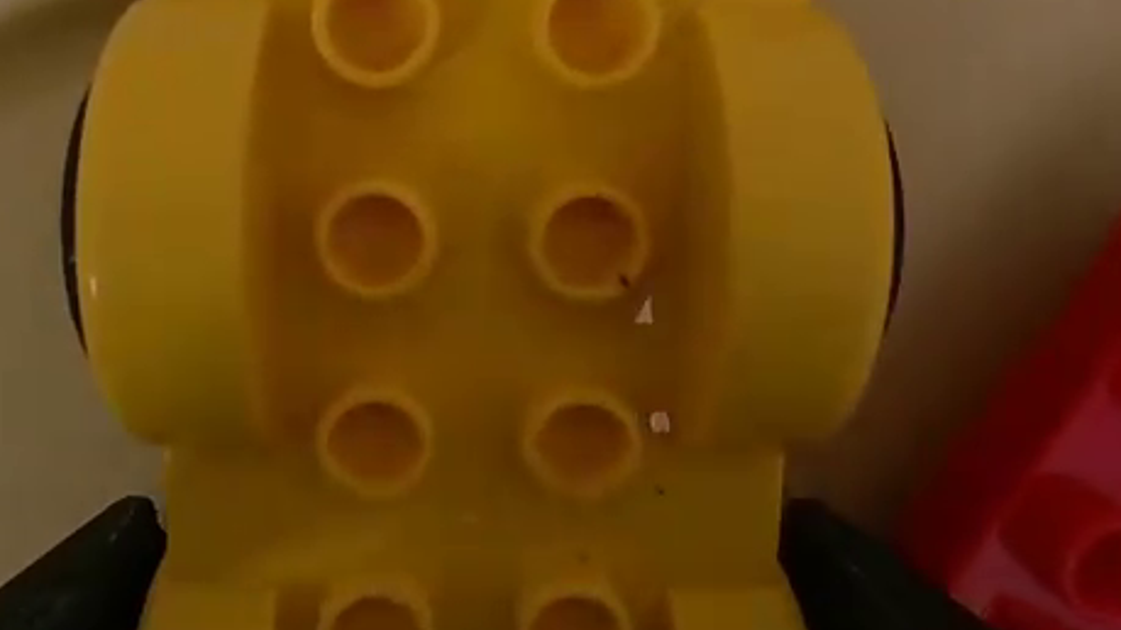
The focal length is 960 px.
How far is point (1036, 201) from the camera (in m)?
0.097
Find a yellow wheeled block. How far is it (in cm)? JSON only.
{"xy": [477, 247], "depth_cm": 7.4}
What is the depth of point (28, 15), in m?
0.094
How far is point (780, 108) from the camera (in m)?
0.067
